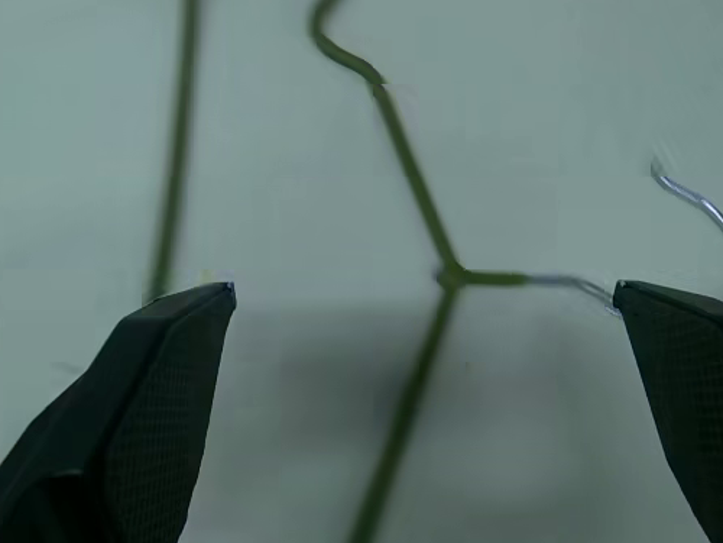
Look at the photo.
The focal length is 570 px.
Pixel (381, 62) and pixel (435, 161): distance in millimetres? No need to be exact.
Answer:
35 mm
Which is farther out, pixel (435, 161) or pixel (405, 362)?
Answer:
pixel (435, 161)
So how far is pixel (291, 31) from pixel (74, 417) in millimetres? No need to be exact.
Answer:
131 mm
